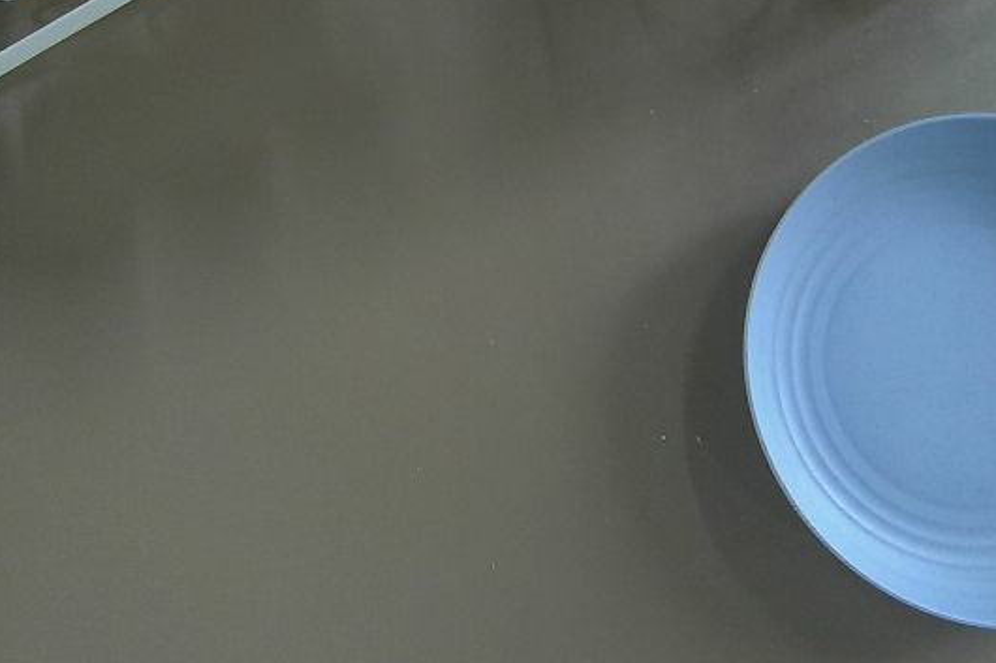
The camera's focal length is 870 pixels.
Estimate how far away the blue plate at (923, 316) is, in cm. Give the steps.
Real size: about 21.4 cm
Opposite edges: (922, 121), (922, 607)
Apparent size = 607 - 121 = 486 px
Distance = focal length * real size / apparent size = 870 * 21.4 / 486 = 38.3 cm
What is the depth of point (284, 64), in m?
0.421
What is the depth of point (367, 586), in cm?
38.8
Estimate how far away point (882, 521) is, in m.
0.392
